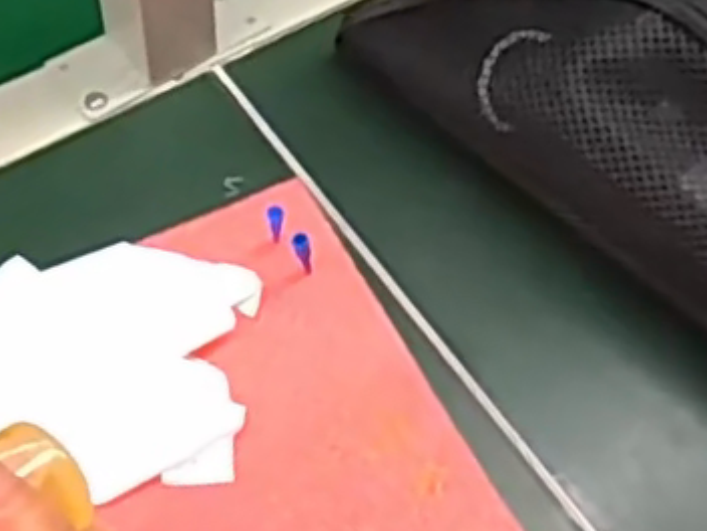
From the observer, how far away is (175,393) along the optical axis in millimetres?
450

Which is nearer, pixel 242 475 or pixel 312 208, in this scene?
pixel 242 475

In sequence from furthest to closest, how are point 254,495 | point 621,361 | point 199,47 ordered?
point 199,47 > point 621,361 > point 254,495

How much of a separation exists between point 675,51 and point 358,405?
181 mm

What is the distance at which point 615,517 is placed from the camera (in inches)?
17.75

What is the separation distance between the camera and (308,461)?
441 mm

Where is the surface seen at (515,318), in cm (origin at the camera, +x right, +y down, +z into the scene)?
(6.6, 2.2, 49.4)

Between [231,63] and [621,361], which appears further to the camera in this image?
[231,63]

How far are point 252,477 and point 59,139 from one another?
181mm

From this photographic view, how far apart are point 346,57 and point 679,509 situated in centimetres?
24.1

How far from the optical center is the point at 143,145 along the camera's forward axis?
522mm

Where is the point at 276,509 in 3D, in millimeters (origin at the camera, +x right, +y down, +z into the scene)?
(-28, 88, 432)

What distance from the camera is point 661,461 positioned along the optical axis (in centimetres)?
46.2

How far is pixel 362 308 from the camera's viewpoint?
1.555ft

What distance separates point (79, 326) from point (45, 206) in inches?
2.48

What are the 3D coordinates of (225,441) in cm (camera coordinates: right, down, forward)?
(-4.7, 6.5, 44.3)

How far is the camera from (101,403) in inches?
17.56

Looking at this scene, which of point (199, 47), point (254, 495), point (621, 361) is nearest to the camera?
point (254, 495)

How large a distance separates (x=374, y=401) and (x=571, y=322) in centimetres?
9.4

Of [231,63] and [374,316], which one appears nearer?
[374,316]

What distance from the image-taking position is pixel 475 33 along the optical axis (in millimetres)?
515

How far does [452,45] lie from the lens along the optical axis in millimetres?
521
